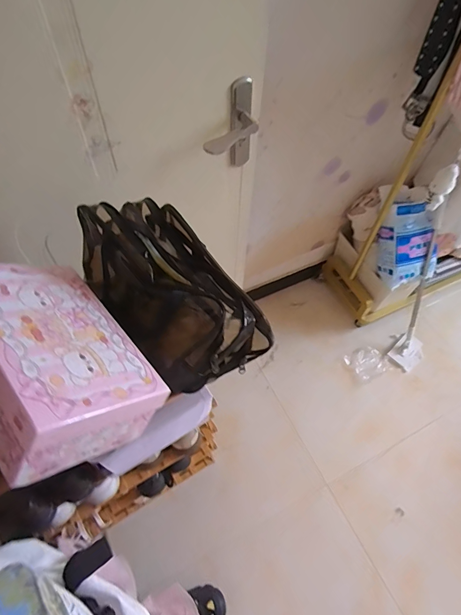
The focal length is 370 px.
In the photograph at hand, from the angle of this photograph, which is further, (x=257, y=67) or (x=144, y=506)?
(x=144, y=506)

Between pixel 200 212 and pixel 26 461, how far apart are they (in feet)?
2.104

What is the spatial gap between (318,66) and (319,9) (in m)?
0.135

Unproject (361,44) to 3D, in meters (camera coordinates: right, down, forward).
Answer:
(0.316, -0.635, 0.892)

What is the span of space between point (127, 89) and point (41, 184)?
211 millimetres

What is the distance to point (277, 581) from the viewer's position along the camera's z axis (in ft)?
3.774

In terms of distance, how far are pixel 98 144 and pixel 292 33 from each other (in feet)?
1.577

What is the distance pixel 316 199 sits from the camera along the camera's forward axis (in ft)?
4.240

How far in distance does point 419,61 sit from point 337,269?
847mm

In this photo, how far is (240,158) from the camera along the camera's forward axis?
82.8 centimetres

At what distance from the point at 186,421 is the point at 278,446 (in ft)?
2.449

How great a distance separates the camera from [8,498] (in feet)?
1.989

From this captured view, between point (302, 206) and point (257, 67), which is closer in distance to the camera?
point (257, 67)

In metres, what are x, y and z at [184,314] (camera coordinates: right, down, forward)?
(-0.071, 0.010, 0.569)

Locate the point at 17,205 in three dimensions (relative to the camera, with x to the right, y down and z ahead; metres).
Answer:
(-0.360, -0.172, 0.626)

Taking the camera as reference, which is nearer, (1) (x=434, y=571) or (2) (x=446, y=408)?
(1) (x=434, y=571)

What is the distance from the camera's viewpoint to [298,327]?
1.582 meters

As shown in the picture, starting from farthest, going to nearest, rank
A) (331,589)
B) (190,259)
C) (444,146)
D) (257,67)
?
(444,146)
(331,589)
(257,67)
(190,259)

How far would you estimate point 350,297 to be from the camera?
1611 millimetres

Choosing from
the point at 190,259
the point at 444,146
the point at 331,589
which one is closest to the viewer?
the point at 190,259

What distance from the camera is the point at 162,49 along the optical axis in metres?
0.600

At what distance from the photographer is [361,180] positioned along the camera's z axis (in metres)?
1.314

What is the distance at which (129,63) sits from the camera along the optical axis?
57.6 centimetres
